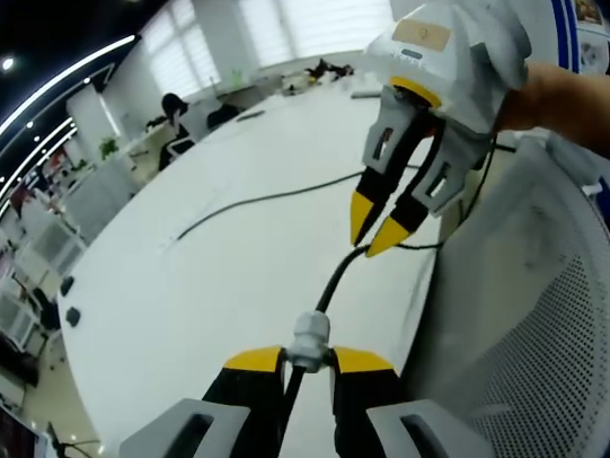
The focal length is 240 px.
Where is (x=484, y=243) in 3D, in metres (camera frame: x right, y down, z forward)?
(0.220, 0.014, 0.233)

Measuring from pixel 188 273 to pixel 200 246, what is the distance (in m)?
0.07

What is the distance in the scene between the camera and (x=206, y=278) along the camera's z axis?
431mm

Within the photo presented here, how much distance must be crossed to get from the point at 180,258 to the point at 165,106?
2.21 m

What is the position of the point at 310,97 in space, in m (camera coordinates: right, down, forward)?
(0.032, -0.764, 1.241)

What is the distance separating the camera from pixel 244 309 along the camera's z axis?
0.36 metres

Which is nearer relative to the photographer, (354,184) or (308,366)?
(308,366)

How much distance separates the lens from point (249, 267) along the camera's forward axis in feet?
1.39

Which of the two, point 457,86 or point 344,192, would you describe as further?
point 344,192

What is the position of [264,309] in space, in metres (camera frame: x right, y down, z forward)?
(-0.063, 0.125, 0.354)

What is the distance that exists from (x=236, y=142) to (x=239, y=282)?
2.411ft

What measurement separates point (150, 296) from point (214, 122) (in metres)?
1.32

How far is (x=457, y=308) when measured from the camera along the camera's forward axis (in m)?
0.24

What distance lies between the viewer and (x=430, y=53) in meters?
0.07

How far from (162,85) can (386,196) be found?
411.1 centimetres

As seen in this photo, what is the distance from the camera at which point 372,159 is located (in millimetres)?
169

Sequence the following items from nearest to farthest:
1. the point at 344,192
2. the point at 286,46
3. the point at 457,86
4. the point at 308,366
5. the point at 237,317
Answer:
1. the point at 457,86
2. the point at 308,366
3. the point at 237,317
4. the point at 344,192
5. the point at 286,46

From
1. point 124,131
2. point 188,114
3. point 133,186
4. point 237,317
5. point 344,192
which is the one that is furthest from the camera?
point 124,131

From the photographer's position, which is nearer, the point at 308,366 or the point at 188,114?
the point at 308,366

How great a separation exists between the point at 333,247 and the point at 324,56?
2.28 meters

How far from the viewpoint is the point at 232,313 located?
361 mm

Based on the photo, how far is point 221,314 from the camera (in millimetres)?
364

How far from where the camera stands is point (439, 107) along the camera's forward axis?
9.3cm
